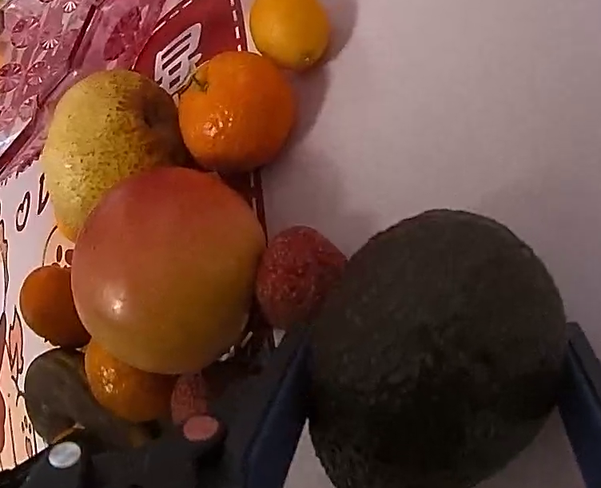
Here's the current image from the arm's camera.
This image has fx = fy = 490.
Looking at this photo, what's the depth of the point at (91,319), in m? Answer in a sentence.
The range from the camera to the point at (91,319) is 0.141 m.

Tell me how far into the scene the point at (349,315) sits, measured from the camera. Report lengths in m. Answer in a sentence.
The z-distance from the camera to the point at (349,315) is 0.095 m.

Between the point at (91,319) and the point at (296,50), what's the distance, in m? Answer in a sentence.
The point at (296,50) lies at a distance from the point at (91,319) of about 0.115 m.

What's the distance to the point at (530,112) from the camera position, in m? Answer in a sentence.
The point at (530,112) lies at roughly 0.131 m from the camera.

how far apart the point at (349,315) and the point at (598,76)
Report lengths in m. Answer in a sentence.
The point at (349,315) and the point at (598,76) sit about 0.104 m from each other.

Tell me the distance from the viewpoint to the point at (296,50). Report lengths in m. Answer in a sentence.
The image puts the point at (296,50) at a depth of 0.169 m.

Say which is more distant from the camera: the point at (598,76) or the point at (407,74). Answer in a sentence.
Of the point at (598,76) and the point at (407,74), the one with the larger depth is the point at (407,74).

